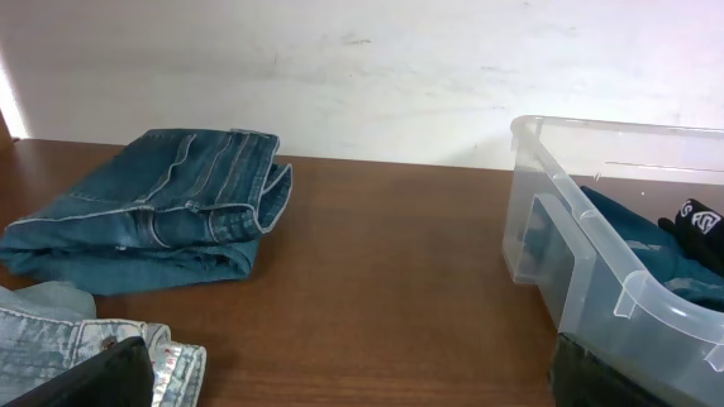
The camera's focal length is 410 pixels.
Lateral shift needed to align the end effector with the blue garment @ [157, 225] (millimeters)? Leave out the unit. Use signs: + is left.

167

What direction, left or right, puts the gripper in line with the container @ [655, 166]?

right

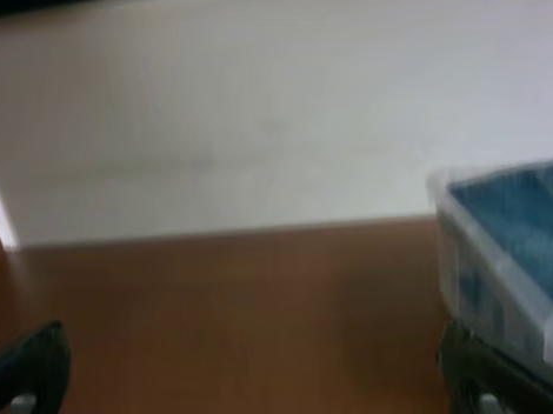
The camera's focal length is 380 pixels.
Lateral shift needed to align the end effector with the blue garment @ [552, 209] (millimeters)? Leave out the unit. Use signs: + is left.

-238

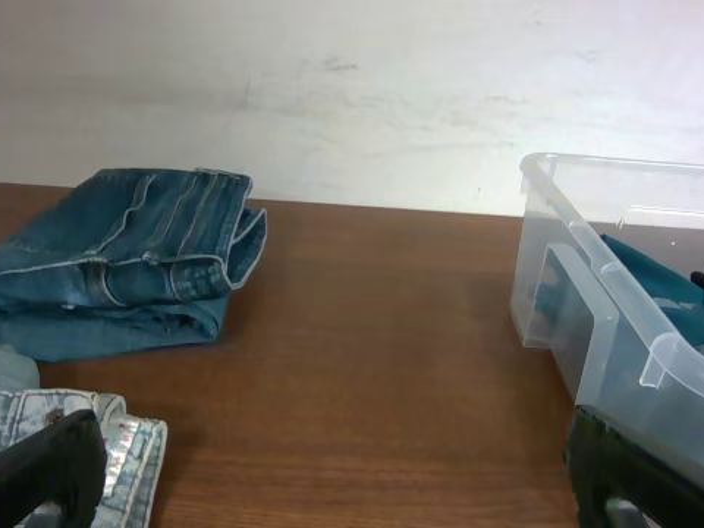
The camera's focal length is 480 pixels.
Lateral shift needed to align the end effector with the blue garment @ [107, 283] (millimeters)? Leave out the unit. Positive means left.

169

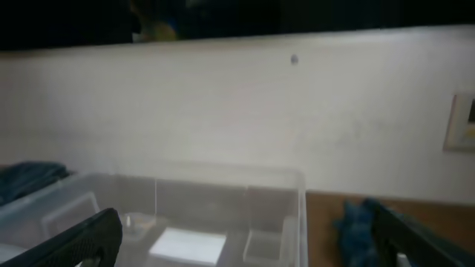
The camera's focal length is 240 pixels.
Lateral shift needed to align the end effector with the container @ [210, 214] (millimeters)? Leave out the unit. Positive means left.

53

